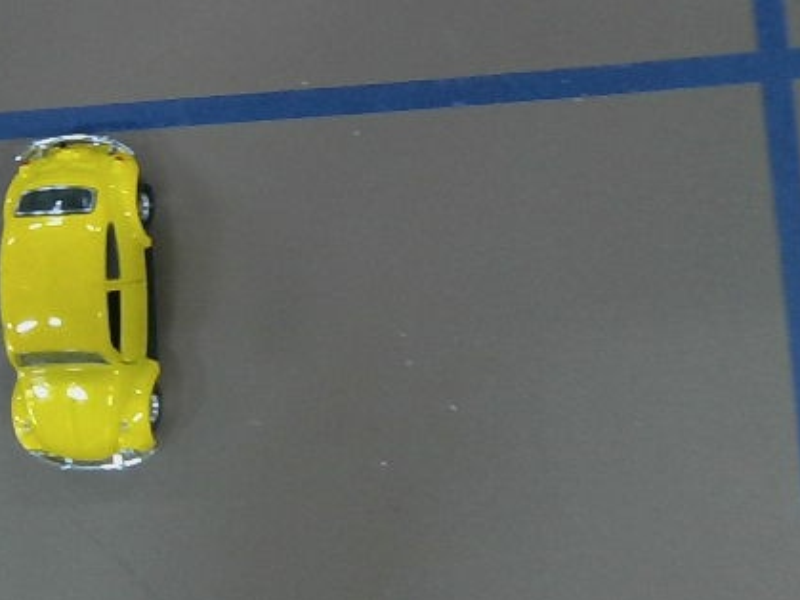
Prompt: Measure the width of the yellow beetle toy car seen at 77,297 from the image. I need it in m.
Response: Looks like 0.051 m.

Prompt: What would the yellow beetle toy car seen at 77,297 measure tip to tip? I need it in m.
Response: I'd say 0.116 m.

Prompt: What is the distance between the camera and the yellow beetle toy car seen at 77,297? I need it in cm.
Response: About 28.8 cm from the camera.

